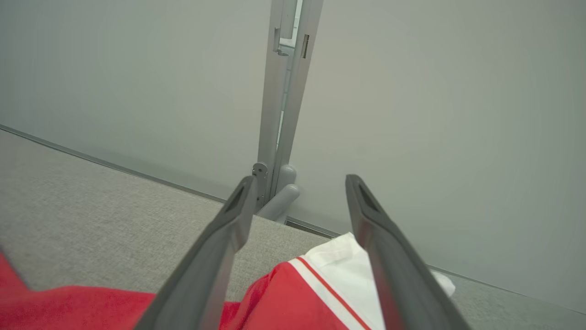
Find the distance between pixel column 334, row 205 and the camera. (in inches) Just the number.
21.5
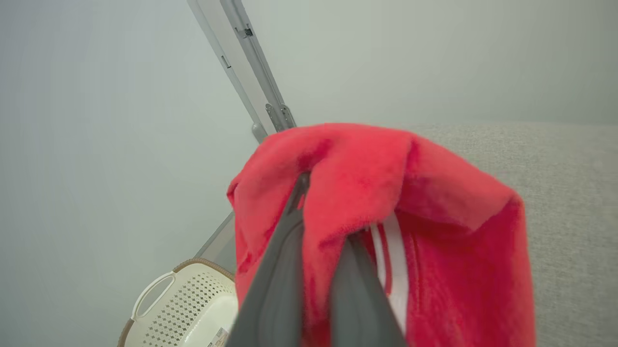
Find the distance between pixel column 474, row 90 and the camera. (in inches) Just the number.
19.9
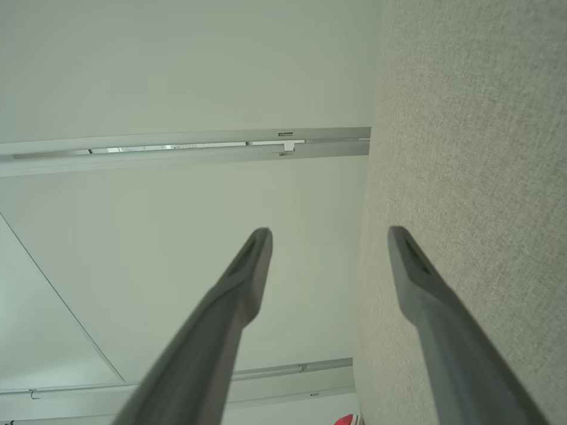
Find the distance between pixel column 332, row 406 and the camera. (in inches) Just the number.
44.6
